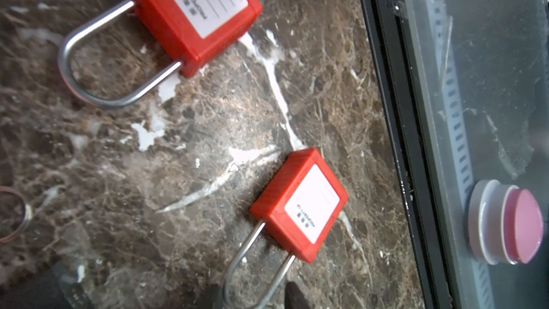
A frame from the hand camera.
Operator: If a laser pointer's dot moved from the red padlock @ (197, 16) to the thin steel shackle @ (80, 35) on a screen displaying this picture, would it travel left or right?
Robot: Left.
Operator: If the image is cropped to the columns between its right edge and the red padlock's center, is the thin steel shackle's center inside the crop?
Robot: No.
